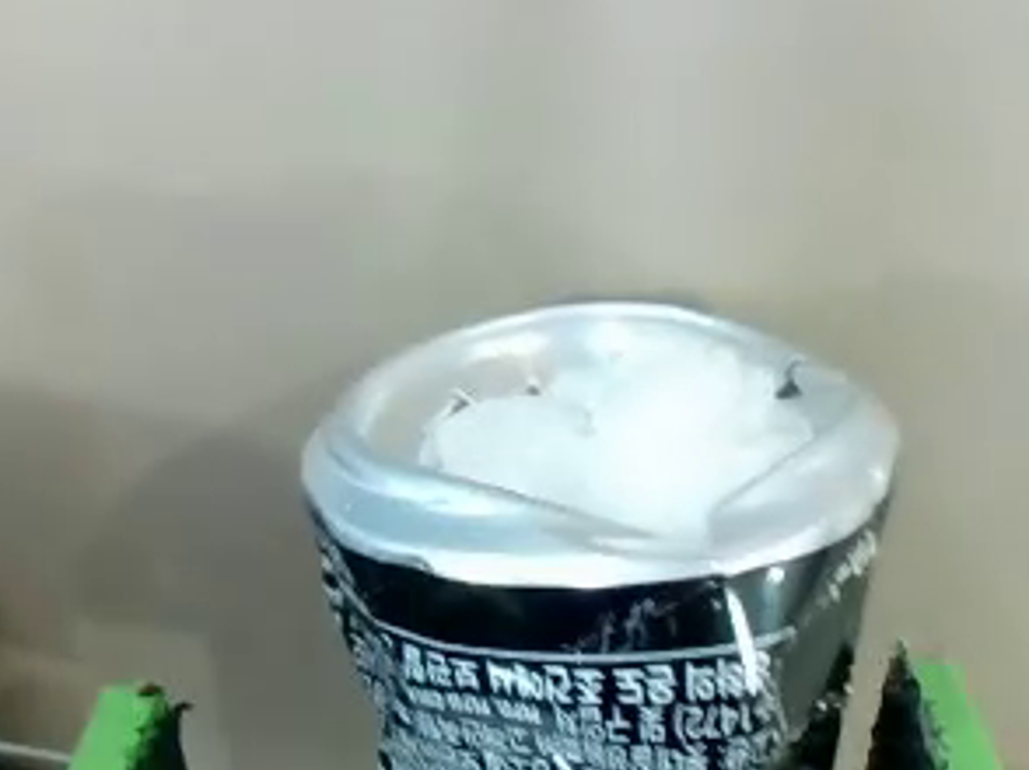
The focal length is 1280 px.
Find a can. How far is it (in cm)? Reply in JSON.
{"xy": [610, 701], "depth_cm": 11.0}
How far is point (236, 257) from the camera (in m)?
0.155
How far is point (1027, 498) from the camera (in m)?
0.152
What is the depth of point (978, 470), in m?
0.152
